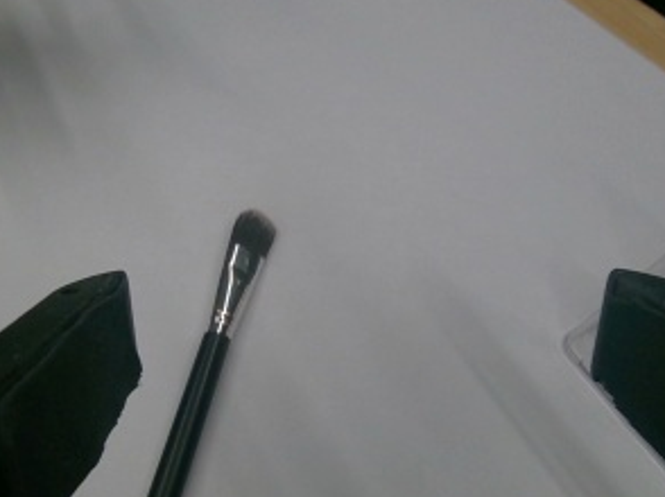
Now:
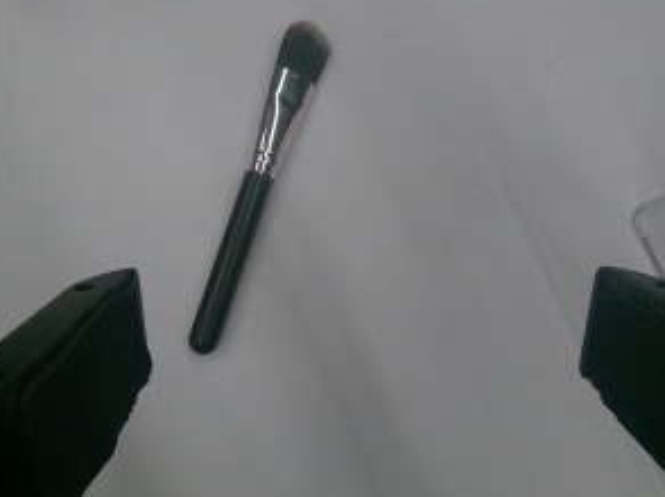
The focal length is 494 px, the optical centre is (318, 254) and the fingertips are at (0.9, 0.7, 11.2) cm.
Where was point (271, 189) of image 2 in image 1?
[228, 348]
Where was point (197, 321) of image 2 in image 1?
[153, 489]
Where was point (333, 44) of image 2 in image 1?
[278, 227]
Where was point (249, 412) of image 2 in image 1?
out of view
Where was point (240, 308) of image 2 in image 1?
[200, 473]
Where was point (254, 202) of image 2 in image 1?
[212, 360]
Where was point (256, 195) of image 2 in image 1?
[214, 353]
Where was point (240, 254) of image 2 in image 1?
[199, 412]
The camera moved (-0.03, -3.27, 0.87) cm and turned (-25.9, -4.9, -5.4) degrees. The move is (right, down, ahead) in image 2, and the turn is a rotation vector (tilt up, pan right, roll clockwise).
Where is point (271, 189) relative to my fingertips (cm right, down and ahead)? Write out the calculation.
In image 1: (228, 348)
Lens distortion: small
Corrected for the turn = (228, 348) rotated by (25.9, 4.9, 5.4) degrees = (273, 114)
Parallax in y = 114 - 189 = -75 px
Pixels from centre = 114 - 254 = -140 px
Depth = (focal length * move down - pixels from centre * move ahead) / parallax = (494 * (-3.27) - (-140) * 0.87) / (-75) = (-1615.38 - (-121.8)) / (-75) = -1493.58 / (-75) = 19.9 cm
Right of the camera = (x - centre x) * depth / focal length = (271 - 318) * 19.9 / 494 = -1.9 cm
Down from the camera = (y - centre y) * depth / focal length = (189 - 254) * 19.9 / 494 = -2.6 cm
Offset = (right, down, depth) - fingertips = (-1.9, -2.6, 19.9) - (0.9, 0.7, 11.2) = (-2.8, -3.3, 8.7) cm
Is that point where the fingertips would close? no
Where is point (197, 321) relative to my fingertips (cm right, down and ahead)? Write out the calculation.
In image 1: (153, 489)
Lens distortion: small
Corrected for the turn = (153, 489) rotated by (25.9, 4.9, 5.4) degrees = (203, 235)
Parallax in y = 235 - 321 = -86 px
Pixels from centre = 235 - 254 = -19 px
Depth = (focal length * move down - pixels from centre * move ahead) / parallax = (494 * (-3.27) - (-19) * 0.87) / (-86) = (-1615.38 - (-16.53)) / (-86) = -1598.85 / (-86) = 18.6 cm
Right of the camera = (x - centre x) * depth / focal length = (197 - 318) * 18.6 / 494 = -4.6 cm
Down from the camera = (y - centre y) * depth / focal length = (321 - 254) * 18.6 / 494 = 2.5 cm
Offset = (right, down, depth) - fingertips = (-4.6, 2.5, 18.6) - (0.9, 0.7, 11.2) = (-5.5, 1.8, 7.4) cm
Is that point where the fingertips would close? no
